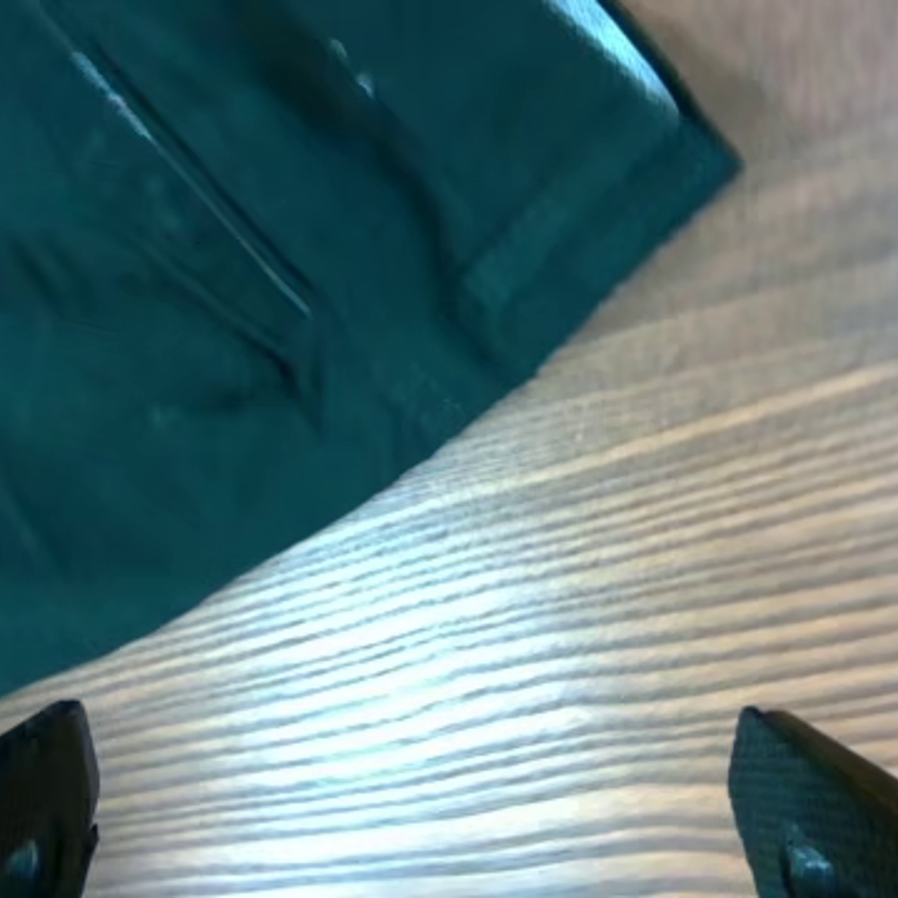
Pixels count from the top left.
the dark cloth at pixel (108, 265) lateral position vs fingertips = 84 mm left
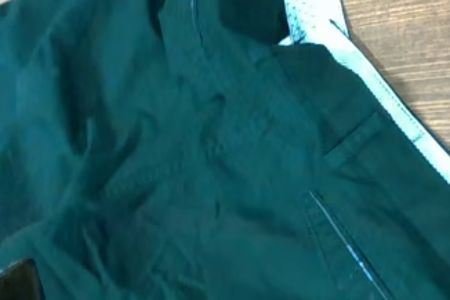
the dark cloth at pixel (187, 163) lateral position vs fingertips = 69 mm left
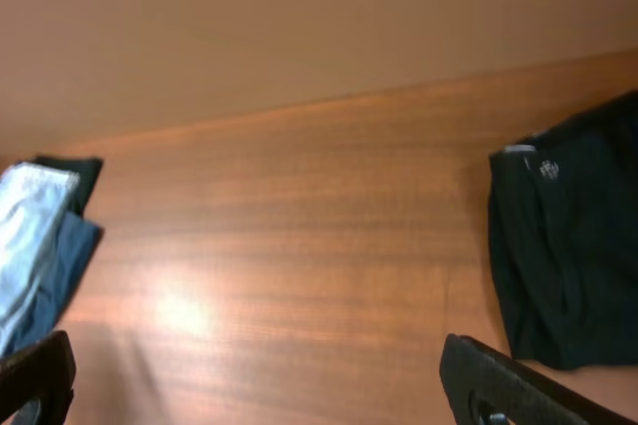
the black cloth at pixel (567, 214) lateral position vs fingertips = 302 mm right
